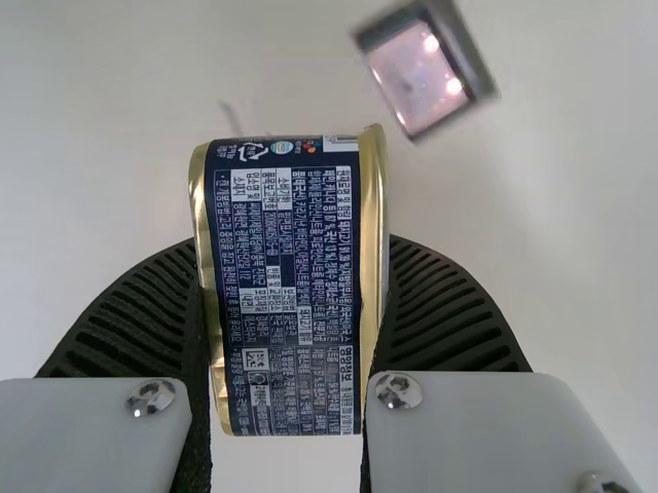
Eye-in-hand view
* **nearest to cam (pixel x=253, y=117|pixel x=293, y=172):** Pixel x=293, y=172
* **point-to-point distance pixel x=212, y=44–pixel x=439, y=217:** 5.4 inches
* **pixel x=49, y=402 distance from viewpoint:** 2.4 inches
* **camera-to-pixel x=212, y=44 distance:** 7.3 inches
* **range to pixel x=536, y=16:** 7.8 inches
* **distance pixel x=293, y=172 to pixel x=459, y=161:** 5.4 inches
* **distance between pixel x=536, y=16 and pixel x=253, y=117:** 5.8 inches
